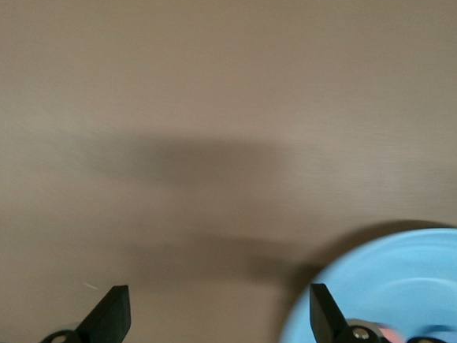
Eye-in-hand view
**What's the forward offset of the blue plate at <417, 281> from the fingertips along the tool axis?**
0.037 m.

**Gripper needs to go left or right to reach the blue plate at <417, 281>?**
Right.

